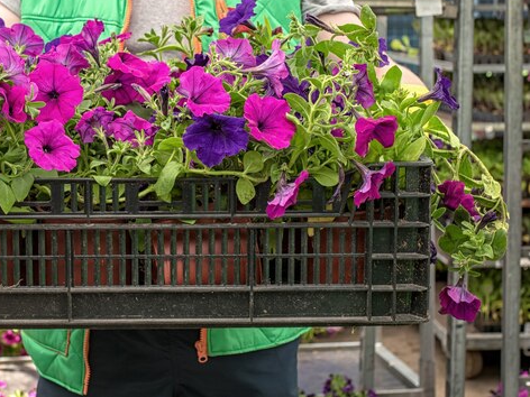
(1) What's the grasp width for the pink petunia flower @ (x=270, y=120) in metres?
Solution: 0.07 meters
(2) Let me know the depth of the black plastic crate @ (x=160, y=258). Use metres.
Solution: 1.87 meters
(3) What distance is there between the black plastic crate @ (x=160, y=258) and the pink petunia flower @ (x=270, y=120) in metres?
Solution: 0.19 meters
